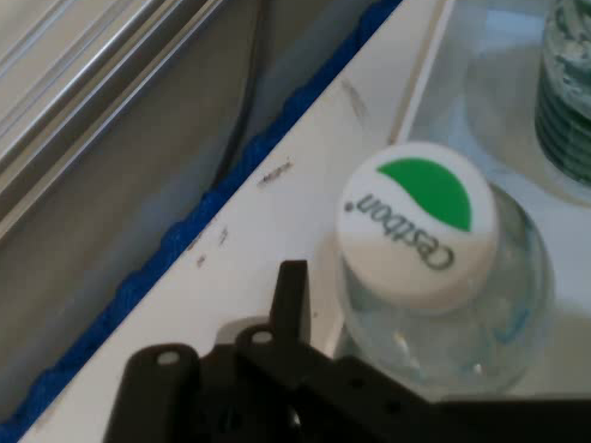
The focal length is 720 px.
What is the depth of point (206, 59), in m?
0.58
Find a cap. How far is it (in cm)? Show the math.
Position in the image: (417, 221)
Endpoints: (417, 143), (417, 309)
Apparent span = 309 - 143 = 166 px
True span ≈ 3.3 cm
Depth = focal length × true span / apparent span = 720 × 3.3 / 166 = 14.3 cm
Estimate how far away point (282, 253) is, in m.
0.35
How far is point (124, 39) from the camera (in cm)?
42.6
